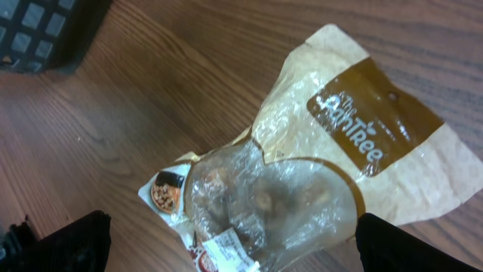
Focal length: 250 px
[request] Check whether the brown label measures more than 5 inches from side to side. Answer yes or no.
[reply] No
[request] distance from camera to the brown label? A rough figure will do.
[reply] 6 inches
